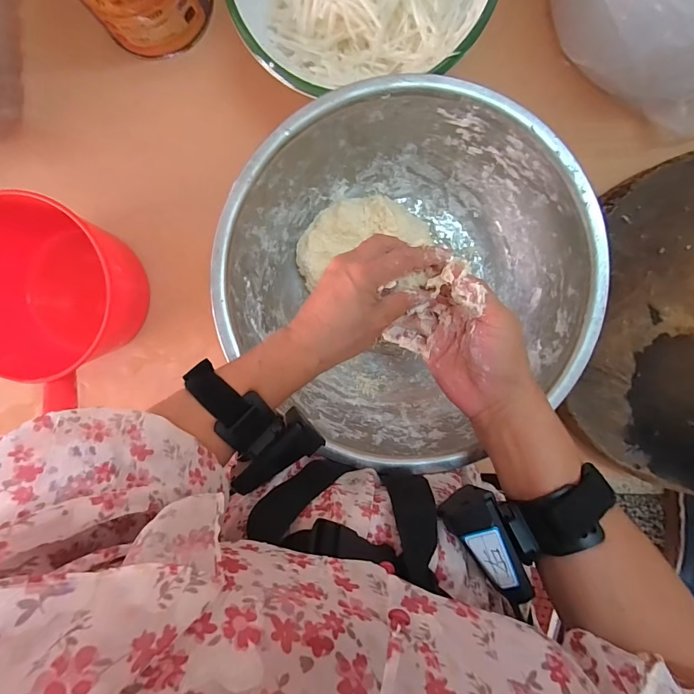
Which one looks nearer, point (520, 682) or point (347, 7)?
point (520, 682)

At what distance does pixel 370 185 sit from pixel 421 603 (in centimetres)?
38.6

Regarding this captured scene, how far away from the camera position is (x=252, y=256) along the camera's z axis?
38.5cm

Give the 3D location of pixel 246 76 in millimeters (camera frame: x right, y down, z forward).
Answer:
(-119, -320, 453)

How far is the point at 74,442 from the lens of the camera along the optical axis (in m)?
0.21

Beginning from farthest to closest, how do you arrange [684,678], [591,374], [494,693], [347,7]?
[591,374] > [347,7] > [684,678] > [494,693]

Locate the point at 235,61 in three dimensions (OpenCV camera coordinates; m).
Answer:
(-0.129, -0.329, 0.441)

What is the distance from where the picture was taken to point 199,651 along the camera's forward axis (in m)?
0.14

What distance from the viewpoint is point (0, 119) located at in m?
0.43

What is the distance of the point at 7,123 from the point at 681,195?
0.73m

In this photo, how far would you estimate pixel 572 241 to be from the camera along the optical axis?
348 millimetres

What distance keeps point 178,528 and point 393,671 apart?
0.11 metres

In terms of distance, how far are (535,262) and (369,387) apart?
0.22 meters

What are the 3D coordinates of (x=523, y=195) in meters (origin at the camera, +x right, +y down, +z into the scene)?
(0.173, -0.149, 0.375)

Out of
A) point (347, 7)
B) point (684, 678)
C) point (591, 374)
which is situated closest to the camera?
point (684, 678)

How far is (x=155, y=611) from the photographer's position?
0.13m

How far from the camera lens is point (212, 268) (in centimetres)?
34.6

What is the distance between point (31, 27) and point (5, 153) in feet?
0.47

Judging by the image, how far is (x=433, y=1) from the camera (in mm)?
332

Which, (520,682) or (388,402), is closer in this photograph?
(520,682)

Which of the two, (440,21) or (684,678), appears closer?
(684,678)

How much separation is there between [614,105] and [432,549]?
1.605 feet

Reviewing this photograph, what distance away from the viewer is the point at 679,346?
0.40 meters
